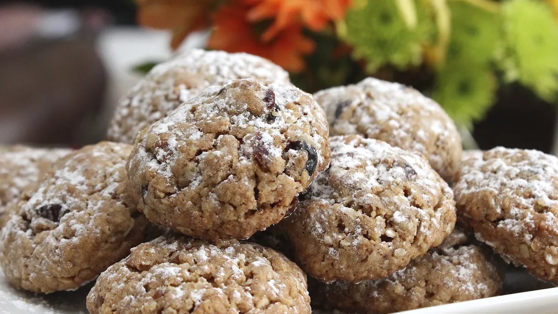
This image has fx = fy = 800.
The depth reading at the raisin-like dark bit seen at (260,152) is 20.3 centimetres.
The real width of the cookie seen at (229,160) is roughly 5.3 centimetres.
